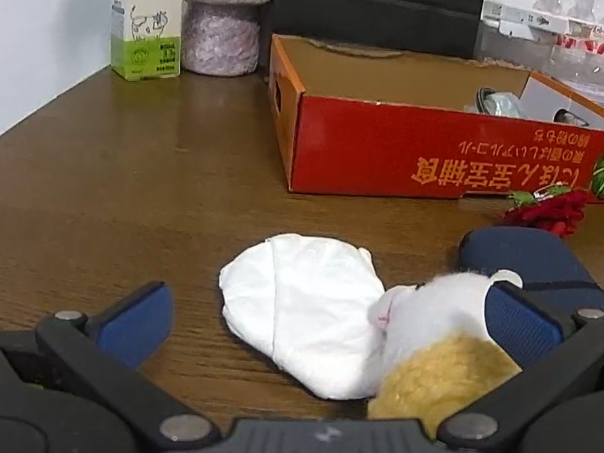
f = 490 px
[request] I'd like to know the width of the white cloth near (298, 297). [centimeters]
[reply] 6.4 cm
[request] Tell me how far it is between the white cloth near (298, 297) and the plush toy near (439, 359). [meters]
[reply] 0.093 m
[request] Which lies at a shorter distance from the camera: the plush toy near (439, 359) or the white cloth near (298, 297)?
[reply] The plush toy
